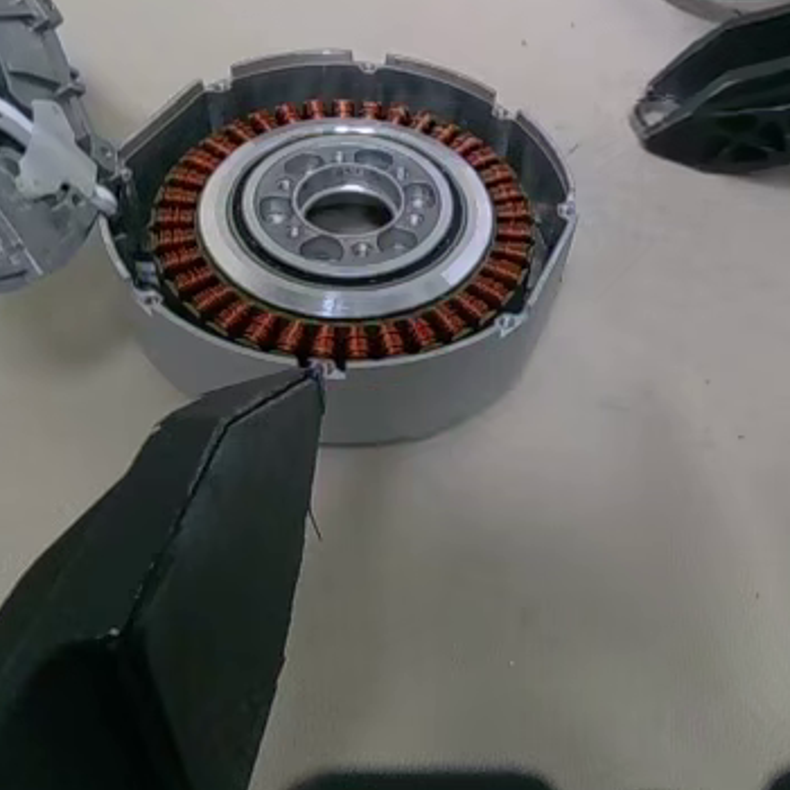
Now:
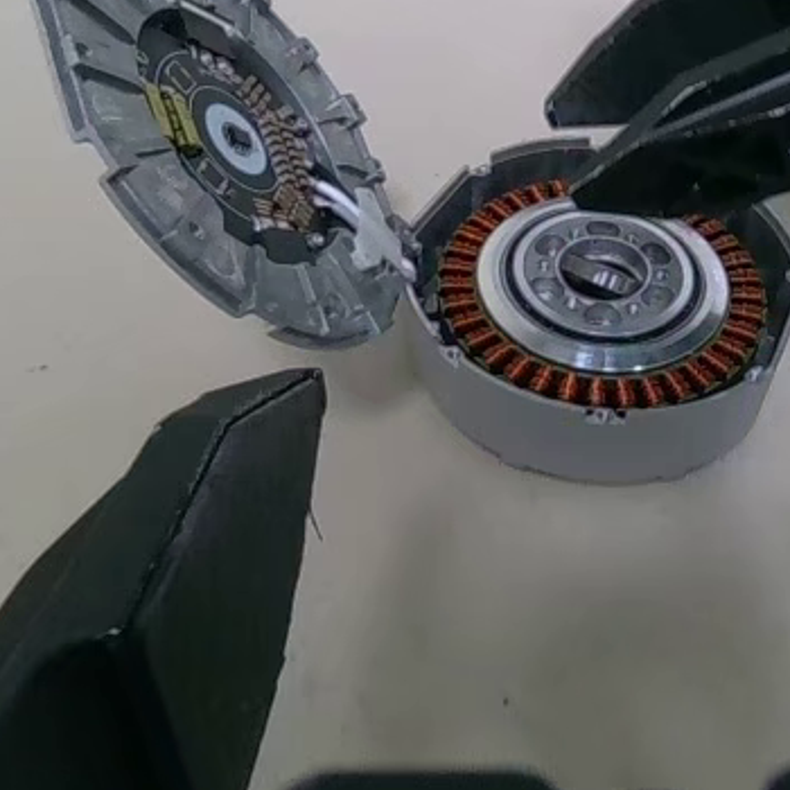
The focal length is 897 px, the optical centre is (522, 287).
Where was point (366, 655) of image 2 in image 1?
hidden
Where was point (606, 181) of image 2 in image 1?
moved
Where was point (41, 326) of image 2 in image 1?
out of view
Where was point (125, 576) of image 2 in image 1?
on the gripper
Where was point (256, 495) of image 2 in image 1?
on the gripper
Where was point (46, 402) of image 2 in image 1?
out of view
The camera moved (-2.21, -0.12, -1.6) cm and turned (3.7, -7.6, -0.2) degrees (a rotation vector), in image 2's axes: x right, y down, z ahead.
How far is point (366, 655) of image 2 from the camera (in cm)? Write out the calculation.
In image 1: hidden, so can't triangulate
Depth ≈ 14.4 cm
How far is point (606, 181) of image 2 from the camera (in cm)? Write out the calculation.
In image 1: it moved, so can't triangulate
Depth ≈ 15.7 cm
